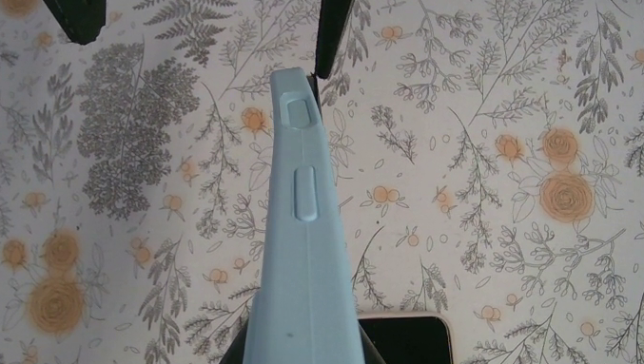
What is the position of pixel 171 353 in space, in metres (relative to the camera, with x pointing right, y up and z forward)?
(-0.112, -0.128, 0.297)

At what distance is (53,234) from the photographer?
0.314 meters

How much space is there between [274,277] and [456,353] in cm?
27.9

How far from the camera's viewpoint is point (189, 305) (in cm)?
30.5

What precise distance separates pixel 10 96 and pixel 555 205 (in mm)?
456

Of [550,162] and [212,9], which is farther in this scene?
[212,9]

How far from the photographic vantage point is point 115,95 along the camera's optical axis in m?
0.338

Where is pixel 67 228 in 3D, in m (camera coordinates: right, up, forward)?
(-0.205, -0.037, 0.315)

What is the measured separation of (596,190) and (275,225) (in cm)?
33.3

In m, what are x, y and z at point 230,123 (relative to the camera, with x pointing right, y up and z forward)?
(-0.075, 0.048, 0.334)

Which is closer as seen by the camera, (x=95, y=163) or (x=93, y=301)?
(x=93, y=301)

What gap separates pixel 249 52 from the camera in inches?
13.67

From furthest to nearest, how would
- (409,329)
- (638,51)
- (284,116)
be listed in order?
(638,51) → (409,329) → (284,116)

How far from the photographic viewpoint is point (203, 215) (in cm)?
31.9

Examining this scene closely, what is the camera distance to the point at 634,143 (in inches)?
13.18

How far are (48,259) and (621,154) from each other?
456mm

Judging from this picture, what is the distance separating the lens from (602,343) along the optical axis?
0.304 m

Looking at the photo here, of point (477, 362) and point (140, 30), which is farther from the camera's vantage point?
point (140, 30)

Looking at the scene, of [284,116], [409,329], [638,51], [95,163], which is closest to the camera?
[284,116]

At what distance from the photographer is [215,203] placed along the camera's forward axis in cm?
32.1

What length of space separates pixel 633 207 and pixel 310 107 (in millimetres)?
322

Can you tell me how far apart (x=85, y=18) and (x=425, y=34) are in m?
0.276

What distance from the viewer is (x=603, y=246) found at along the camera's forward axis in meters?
0.318
